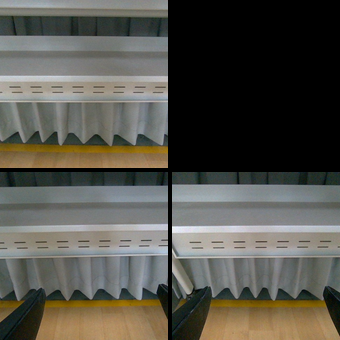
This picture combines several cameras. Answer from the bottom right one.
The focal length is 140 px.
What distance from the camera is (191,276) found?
725mm

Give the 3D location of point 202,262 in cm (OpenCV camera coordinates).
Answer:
(-27.0, 3.4, 69.5)

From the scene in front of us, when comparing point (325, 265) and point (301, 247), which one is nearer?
point (301, 247)

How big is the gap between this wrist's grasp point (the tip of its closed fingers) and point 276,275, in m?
0.623

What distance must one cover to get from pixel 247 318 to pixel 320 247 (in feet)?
1.603

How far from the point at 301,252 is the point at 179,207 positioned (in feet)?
1.682

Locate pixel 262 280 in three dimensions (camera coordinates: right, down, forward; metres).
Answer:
(0.036, 0.134, 0.778)

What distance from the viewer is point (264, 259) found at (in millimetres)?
725

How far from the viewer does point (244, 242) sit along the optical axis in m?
0.581

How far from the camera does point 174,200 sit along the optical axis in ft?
1.665

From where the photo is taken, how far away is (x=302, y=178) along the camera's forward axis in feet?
1.704

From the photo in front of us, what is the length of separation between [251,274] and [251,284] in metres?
0.083

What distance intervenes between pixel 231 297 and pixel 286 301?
1.036 feet

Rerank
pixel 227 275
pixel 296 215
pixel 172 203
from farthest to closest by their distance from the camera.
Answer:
pixel 227 275 > pixel 172 203 > pixel 296 215

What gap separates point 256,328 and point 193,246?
483 mm

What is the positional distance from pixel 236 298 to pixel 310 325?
399mm

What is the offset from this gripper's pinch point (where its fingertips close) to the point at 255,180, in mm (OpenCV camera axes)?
(-9, -299, 414)

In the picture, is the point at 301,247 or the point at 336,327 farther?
the point at 301,247

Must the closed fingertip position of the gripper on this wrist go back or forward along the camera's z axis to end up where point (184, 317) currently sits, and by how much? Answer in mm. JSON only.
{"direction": "back", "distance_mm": 34}

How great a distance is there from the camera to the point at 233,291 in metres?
0.759

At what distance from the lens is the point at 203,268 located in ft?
2.336

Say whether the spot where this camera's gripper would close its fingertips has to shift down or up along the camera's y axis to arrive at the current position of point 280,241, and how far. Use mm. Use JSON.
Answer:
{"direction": "up", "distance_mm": 83}

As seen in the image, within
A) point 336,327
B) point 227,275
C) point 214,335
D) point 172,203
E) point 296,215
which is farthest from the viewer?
point 227,275

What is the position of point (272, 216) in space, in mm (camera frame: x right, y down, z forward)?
(50, -125, 441)

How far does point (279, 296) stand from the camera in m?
0.809

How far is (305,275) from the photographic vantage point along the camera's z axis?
2.532ft

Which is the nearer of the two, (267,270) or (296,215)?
(296,215)
